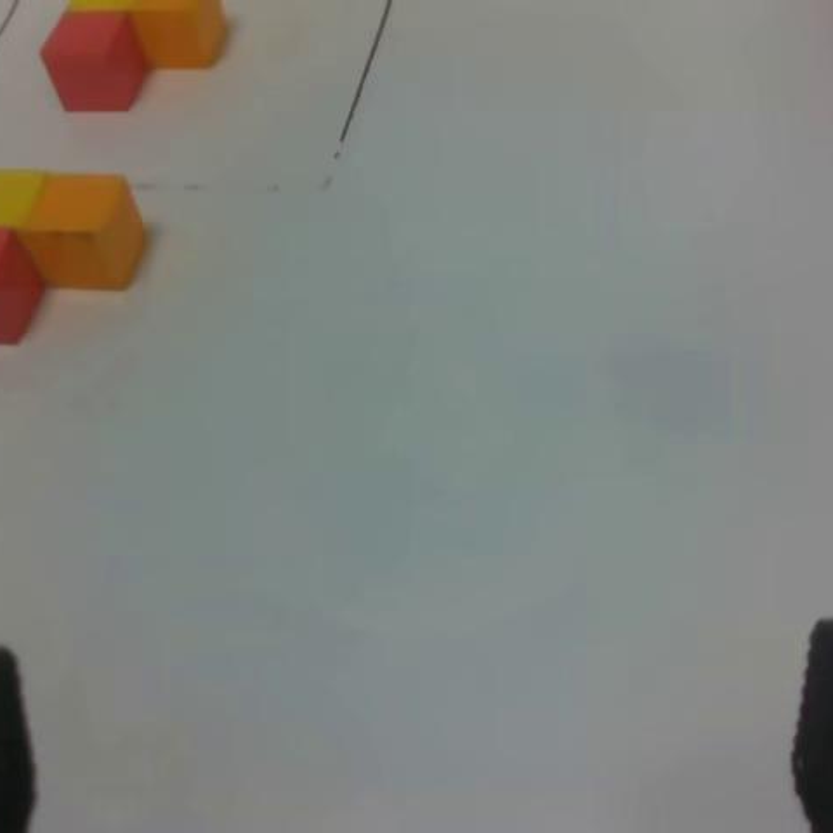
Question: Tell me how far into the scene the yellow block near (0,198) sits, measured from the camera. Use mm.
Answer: 513 mm

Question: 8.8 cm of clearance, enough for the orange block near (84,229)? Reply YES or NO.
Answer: YES

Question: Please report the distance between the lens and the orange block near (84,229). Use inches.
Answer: 19.3 in

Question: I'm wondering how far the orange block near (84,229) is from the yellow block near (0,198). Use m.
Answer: 0.055 m

